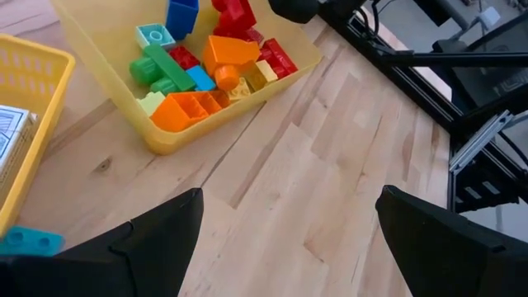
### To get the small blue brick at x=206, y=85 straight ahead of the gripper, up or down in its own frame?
Up

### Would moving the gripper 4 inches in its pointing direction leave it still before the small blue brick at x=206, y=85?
yes

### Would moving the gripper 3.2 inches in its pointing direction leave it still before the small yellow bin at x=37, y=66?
yes

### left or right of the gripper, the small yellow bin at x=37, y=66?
Left!

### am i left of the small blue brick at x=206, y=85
no

